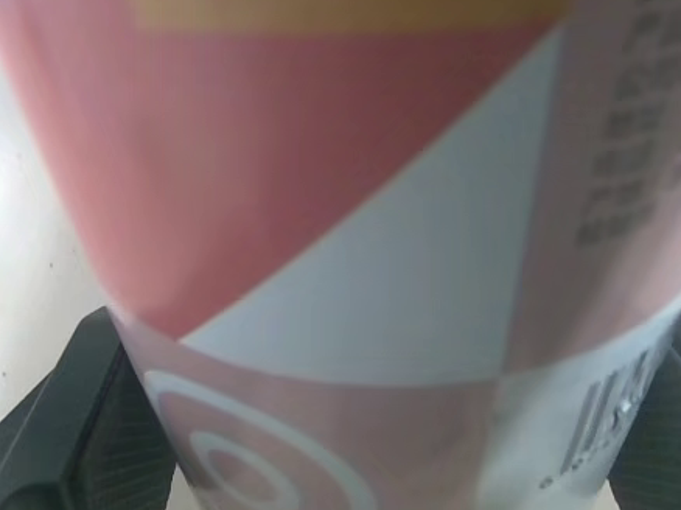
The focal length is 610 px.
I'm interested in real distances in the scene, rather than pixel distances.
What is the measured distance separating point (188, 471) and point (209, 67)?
4.7 cm

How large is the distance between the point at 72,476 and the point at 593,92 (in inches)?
2.13

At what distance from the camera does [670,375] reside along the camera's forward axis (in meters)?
0.065

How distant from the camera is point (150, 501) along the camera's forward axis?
6.9 centimetres

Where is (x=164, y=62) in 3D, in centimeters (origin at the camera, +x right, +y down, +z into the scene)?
(-1.2, -1.3, 4.2)

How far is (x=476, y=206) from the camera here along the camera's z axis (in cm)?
4.5

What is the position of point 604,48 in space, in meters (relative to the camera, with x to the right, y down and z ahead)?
(0.017, -0.013, 0.040)

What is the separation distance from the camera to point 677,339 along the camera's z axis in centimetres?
6.6

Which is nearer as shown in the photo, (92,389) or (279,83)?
(279,83)

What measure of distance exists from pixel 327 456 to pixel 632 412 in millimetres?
34

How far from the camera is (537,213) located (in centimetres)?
4.6

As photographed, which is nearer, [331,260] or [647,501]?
[331,260]

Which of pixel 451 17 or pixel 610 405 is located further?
pixel 610 405

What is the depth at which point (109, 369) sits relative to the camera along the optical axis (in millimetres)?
63

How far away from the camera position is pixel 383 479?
5.5cm

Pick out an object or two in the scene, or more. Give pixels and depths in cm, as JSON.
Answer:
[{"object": "tube", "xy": [356, 212], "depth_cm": 4.5}]

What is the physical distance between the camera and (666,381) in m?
0.066

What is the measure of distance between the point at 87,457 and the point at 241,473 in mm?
15
